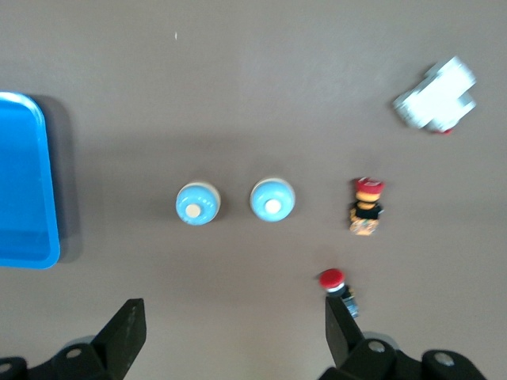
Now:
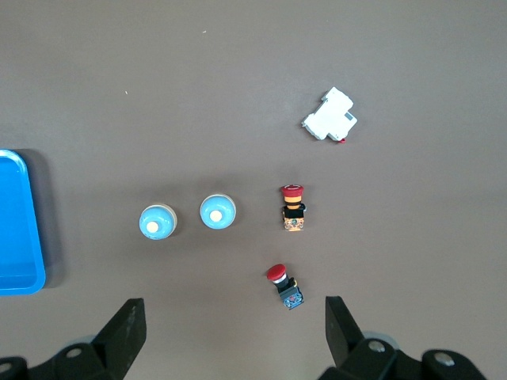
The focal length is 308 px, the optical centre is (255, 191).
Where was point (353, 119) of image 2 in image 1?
[470, 104]
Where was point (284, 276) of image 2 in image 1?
[341, 285]
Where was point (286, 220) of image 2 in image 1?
[355, 221]
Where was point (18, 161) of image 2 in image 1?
[34, 109]
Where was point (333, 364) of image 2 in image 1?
on the gripper
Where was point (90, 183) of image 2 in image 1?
[120, 146]
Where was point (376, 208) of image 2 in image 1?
[466, 218]
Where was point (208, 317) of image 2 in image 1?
[242, 317]
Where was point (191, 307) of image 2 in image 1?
[224, 304]
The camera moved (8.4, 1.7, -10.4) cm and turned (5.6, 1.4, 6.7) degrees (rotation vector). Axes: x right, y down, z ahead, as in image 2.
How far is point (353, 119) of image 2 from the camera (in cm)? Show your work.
In image 1: (470, 104)
Lens distortion: small
Corrected for the turn = (470, 104) rotated by (-5.6, -1.4, -6.7) degrees = (444, 114)
Parallax in x = 444 − 353 = 91 px
Pixels from centre = 444 − 255 = 189 px
Depth = (focal length × move right − pixels from centre × move ahead) ÷ parallax = (308 × 8.4 − 189 × (-10.4)) ÷ 91 = (2587.2 − (-1965.6)) ÷ 91 = 4552.8 ÷ 91 = 50.0 cm
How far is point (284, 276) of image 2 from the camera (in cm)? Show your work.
In image 1: (341, 285)
Lens distortion: small
Corrected for the turn = (341, 285) rotated by (-5.6, -1.4, -6.7) degrees = (348, 307)
Parallax in x = 348 − 284 = 64 px
Pixels from centre = 348 − 255 = 93 px
Depth = (focal length × move right − pixels from centre × move ahead) ÷ parallax = (308 × 8.4 − 93 × (-10.4)) ÷ 64 = (2587.2 − (-967.2)) ÷ 64 = 3554.4 ÷ 64 = 55.5 cm
